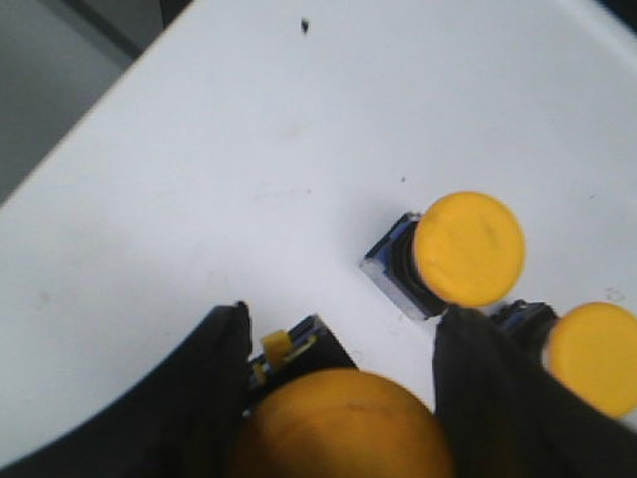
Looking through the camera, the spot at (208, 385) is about 4 in away.
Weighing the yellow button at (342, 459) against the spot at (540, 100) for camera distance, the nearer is the yellow button at (342, 459).
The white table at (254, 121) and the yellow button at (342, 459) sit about 8 in from each other.
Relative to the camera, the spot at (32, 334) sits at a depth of 10 in.
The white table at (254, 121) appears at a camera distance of 11 in.
